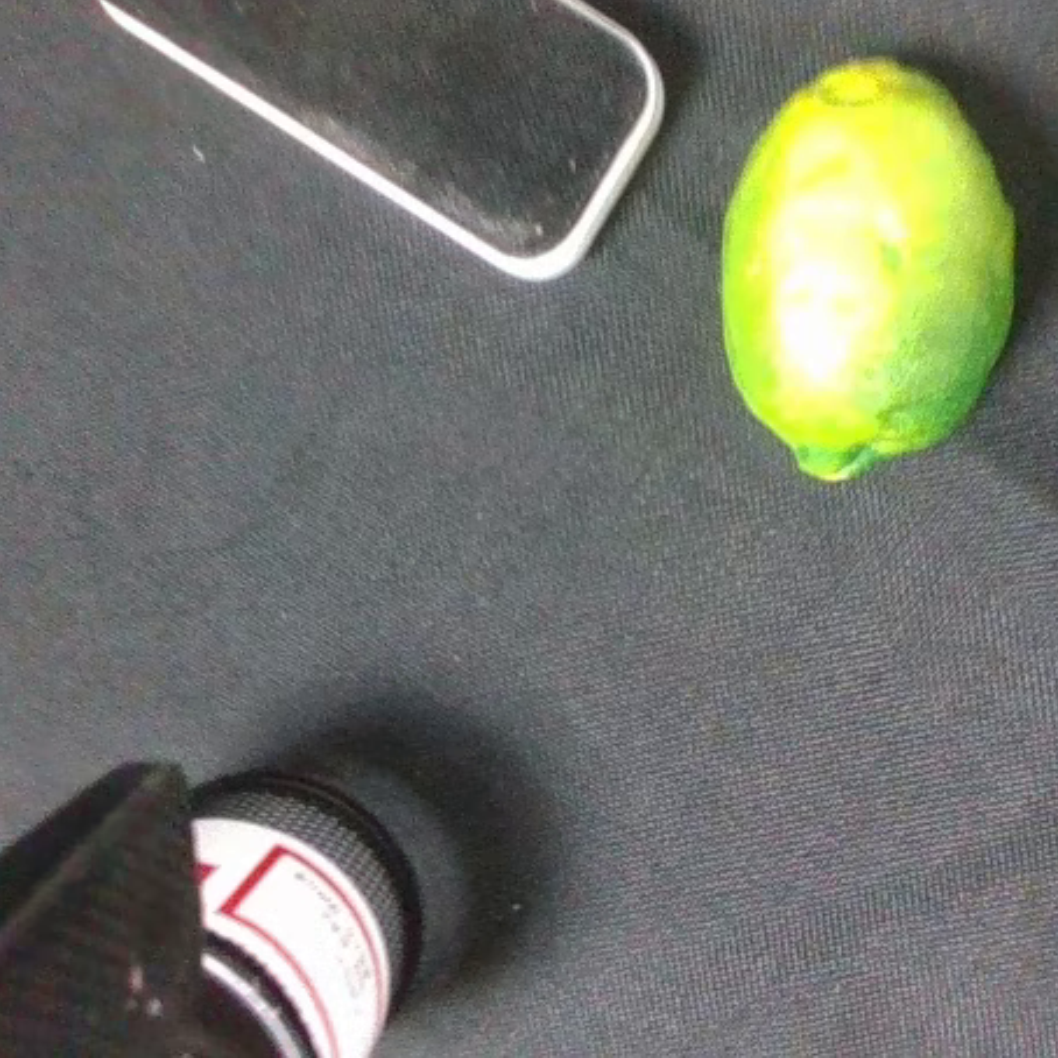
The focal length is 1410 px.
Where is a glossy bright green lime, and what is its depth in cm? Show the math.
Location: (870, 236)
Edge pixels: (868, 61), (868, 467)
Span in the image = 467 - 61 = 406 px
Real span ~ 8.7 cm
Depth = focal length * real span / span in the image = 1410 * 8.7 / 406 = 30.2 cm
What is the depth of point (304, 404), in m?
0.356
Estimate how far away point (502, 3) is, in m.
0.313
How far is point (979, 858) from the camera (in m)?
0.358
